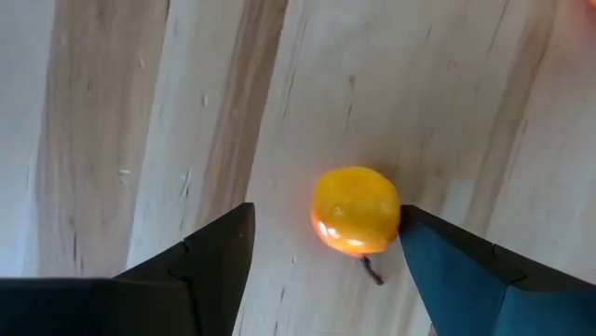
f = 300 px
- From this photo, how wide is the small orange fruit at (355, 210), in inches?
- 1.2 in
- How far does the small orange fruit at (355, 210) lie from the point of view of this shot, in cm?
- 9.9 cm
